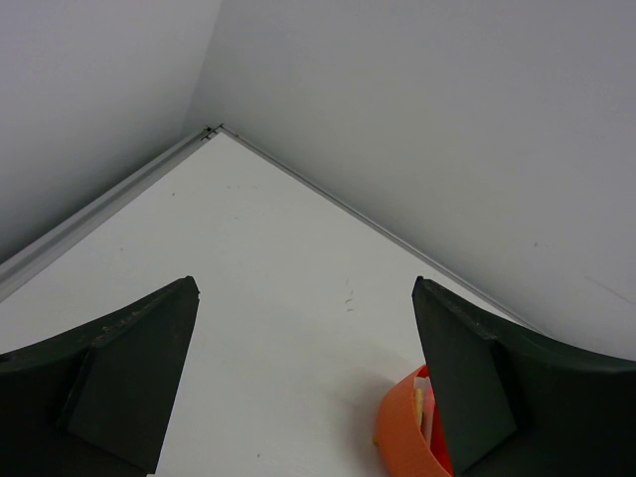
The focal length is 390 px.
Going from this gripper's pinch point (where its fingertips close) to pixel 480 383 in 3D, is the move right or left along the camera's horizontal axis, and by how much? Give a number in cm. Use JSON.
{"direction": "right", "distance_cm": 4.4}

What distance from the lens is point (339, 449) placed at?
1.474 ft

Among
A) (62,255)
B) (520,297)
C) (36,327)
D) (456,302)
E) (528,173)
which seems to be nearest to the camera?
(456,302)

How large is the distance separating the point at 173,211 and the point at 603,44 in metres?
0.686

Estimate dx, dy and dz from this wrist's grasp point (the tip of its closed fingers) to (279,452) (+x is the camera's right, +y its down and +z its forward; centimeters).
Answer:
(-3.9, 21.1, 26.7)

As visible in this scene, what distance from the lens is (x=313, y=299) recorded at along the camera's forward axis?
58.3 cm

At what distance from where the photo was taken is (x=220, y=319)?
0.490 meters

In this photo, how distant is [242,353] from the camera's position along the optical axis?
47.3 centimetres

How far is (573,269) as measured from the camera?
0.794 m

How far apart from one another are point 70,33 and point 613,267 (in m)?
0.967

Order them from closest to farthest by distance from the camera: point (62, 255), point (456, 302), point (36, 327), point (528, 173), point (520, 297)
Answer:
point (456, 302)
point (36, 327)
point (62, 255)
point (528, 173)
point (520, 297)

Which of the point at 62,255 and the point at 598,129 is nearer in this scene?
the point at 62,255

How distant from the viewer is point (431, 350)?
12.7 centimetres

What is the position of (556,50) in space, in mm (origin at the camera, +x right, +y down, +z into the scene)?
(362, -292, 596)

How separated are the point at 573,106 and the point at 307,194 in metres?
0.476

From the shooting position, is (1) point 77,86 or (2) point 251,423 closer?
(2) point 251,423

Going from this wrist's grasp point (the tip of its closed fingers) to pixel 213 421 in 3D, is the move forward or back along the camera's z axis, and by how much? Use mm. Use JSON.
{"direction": "forward", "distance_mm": 256}

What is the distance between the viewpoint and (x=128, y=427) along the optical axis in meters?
0.097

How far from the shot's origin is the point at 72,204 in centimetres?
60.7

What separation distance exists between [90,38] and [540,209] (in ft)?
2.522

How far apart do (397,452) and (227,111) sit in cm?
68.1

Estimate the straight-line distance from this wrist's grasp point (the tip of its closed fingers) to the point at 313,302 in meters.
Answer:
0.438

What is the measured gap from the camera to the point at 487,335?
0.088 metres

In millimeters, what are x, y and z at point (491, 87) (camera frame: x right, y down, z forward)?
(284, -254, 648)

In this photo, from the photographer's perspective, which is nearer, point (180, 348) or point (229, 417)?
point (180, 348)

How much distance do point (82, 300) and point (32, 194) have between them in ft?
0.630

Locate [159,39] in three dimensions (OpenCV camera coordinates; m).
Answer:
(-0.242, -0.297, 0.574)
